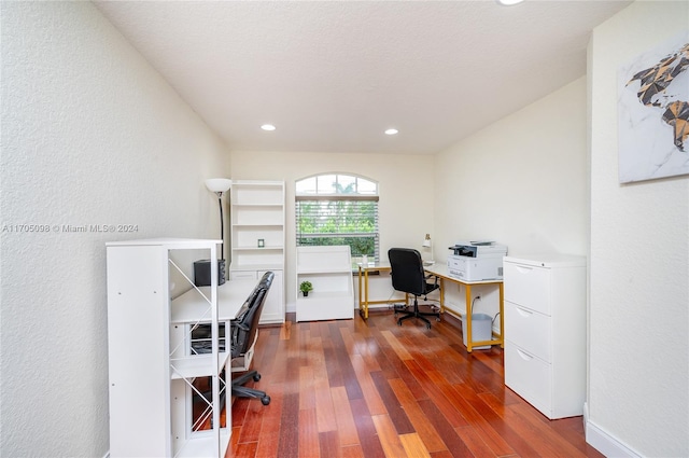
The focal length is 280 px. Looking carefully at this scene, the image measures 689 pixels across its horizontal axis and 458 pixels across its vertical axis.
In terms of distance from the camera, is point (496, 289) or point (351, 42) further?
point (496, 289)

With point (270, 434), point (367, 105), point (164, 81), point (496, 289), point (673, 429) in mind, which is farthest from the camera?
point (496, 289)

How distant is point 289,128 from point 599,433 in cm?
356

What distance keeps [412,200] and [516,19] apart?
124 inches

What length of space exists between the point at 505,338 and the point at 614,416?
0.81 metres

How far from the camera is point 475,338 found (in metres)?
3.00

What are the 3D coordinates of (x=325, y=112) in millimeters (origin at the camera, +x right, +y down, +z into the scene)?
(-189, -1166, 2760)

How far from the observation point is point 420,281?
11.6ft

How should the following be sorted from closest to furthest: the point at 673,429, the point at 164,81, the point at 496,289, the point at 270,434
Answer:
1. the point at 673,429
2. the point at 270,434
3. the point at 164,81
4. the point at 496,289

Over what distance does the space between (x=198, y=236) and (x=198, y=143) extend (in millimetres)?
943

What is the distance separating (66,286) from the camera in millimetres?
1250

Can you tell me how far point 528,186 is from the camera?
2.73 meters

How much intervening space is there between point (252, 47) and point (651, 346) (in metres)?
2.75

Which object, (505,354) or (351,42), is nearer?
(351,42)

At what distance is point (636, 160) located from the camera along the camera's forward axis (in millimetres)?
1404

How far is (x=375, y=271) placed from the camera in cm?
437

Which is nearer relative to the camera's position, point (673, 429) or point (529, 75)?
point (673, 429)

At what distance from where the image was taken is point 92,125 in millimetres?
1397

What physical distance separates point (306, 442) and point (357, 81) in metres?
2.54

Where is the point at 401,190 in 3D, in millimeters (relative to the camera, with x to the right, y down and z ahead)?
(939, -644, 4574)

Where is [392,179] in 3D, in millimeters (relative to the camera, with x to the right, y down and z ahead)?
(793, -820, 4555)

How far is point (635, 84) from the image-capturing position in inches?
55.4

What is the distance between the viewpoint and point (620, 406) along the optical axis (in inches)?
59.3
